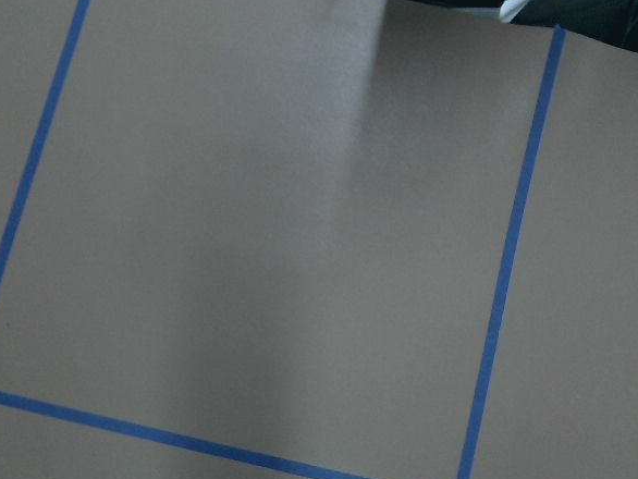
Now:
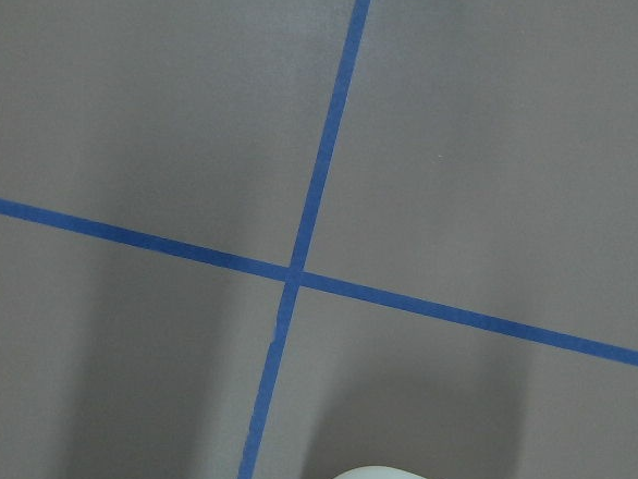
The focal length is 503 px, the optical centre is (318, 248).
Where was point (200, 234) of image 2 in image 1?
[377, 470]
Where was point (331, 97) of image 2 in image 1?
[484, 347]
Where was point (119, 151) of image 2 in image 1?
[308, 399]
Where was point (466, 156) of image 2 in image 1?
[602, 395]
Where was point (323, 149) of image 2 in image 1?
[479, 393]
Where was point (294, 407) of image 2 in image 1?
out of view
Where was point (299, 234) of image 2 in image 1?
[462, 468]
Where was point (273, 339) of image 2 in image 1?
out of view
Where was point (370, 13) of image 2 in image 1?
[514, 275]
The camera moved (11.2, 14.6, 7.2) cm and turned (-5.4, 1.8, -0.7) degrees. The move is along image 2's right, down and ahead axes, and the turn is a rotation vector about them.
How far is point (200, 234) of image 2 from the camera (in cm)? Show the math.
In image 1: (377, 470)
Lens distortion: small
Corrected for the turn = (377, 470) rotated by (5.4, -1.8, 0.7) degrees = (357, 415)
Shift in y = 415 - 234 = 181 px
Pixels from centre = 415 - 248 = 167 px
Depth = (focal length * move down - pixels from centre * move ahead) / shift = (503 * 14.6 - 167 * 7.2) / 181 = (7343.8 - 1202.4) / 181 = 6141.4 / 181 = 33.9 cm
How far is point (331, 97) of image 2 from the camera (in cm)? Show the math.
In image 1: (484, 347)
Lens distortion: small
Corrected for the turn = (484, 347) rotated by (5.4, -1.8, 0.7) degrees = (464, 300)
Shift in y = 300 - 97 = 203 px
Pixels from centre = 300 - 248 = 52 px
Depth = (focal length * move down - pixels from centre * move ahead) / shift = (503 * 14.6 - 52 * 7.2) / 203 = (7343.8 - 374.4) / 203 = 6969.4 / 203 = 34.3 cm
